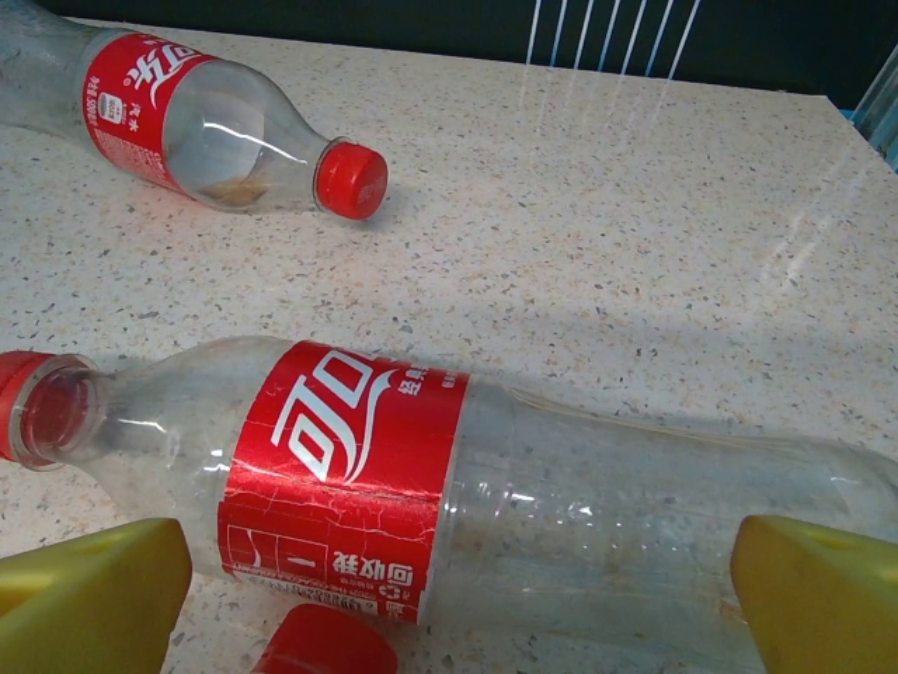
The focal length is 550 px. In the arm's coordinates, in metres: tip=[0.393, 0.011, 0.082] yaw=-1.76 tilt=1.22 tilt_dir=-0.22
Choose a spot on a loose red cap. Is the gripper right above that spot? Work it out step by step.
Loose red cap: pixel (323, 646)
Going straight down, the gripper lands at: (443, 611)
Gap right in the image ≈ -0.026 m
Gap up in the image ≈ -0.005 m
Image right, in the arm's axes = (cos(yaw), sin(yaw)) = (cos(-1.76), sin(-1.76)) = (-0.188, -0.982)
Image up, in the arm's axes = (-sin(yaw), cos(yaw)) = (0.982, -0.188)
Move = gap right * image right + gap up * image up = -0.026 * (-0.188, -0.982) + (-0.005) * (0.982, -0.188) = (0.000, 0.026) m
Target = tip + move = (0.393, 0.011) + (0.000, 0.026) = (0.393, 0.037) m
Distance to move = sqrt(0.000^2 + 0.026^2) = 0.026 m
Lined up (within 0.02 m)? 0.026 >= 0.02, so no
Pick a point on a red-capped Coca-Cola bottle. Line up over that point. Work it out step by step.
Red-capped Coca-Cola bottle: pixel (183, 120)
Going straight down, the gripper lands at: (443, 611)
Gap right in the image ≈ -0.111 m
Gap up in the image ≈ 0.179 m
Image right, in the arm's axes = (cos(yaw), sin(yaw)) = (cos(-1.76), sin(-1.76)) = (-0.188, -0.982)
Image up, in the arm's axes = (-sin(yaw), cos(yaw)) = (0.982, -0.188)
Move = gap right * image right + gap up * image up = -0.111 * (-0.188, -0.982) + 0.179 * (0.982, -0.188) = (0.197, 0.075) m
Target = tip + move = (0.393, 0.011) + (0.197, 0.075) = (0.590, 0.086) m
Distance to move = sqrt(0.197^2 + 0.075^2) = 0.211 m
Lined up already (within 0.02 m)? 0.211 >= 0.02, so no
